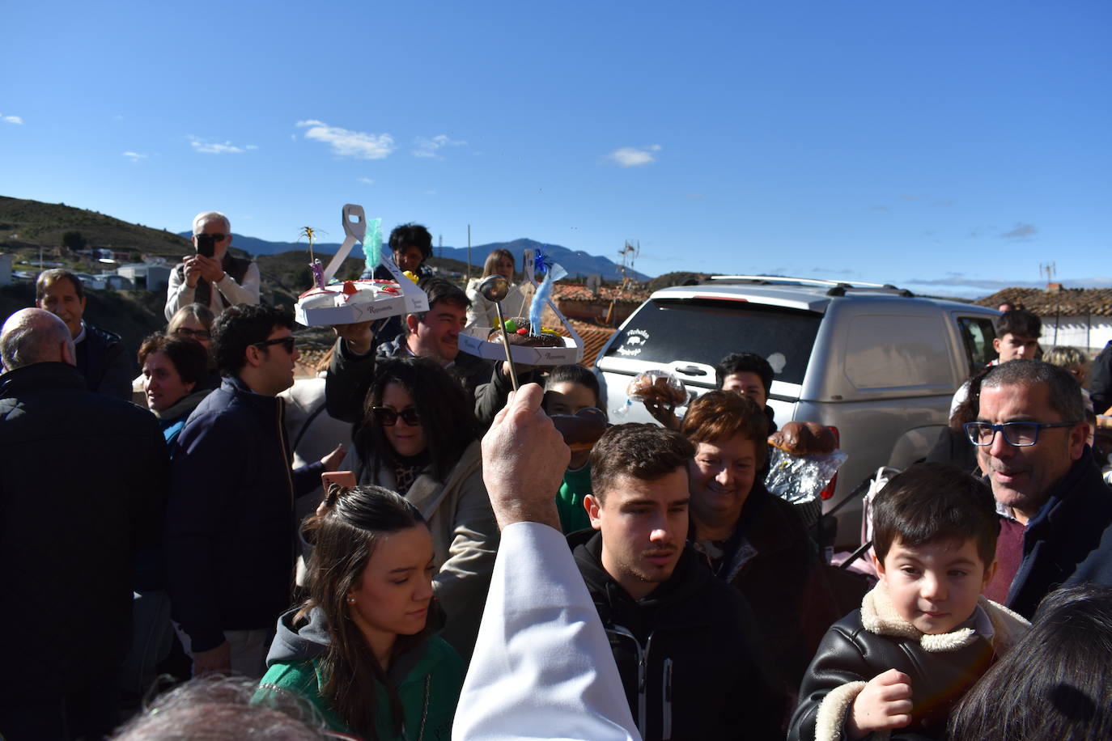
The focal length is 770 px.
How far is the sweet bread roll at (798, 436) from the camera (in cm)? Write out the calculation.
Edges: (767, 441), (837, 441)
Real size: about 33.8 cm
Size in the image = 837 - 767 = 70 px
Depth = focal length * real size / size in the image = 770 * 33.8 / 70 = 371.8 cm
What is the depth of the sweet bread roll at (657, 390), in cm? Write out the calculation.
Edges: (627, 386), (688, 395)
Real size: about 30.6 cm
Size in the image = sqrt((688 - 627)^2 + (395 - 386)^2) = 62 px
Depth = focal length * real size / size in the image = 770 * 30.6 / 62 = 380.0 cm
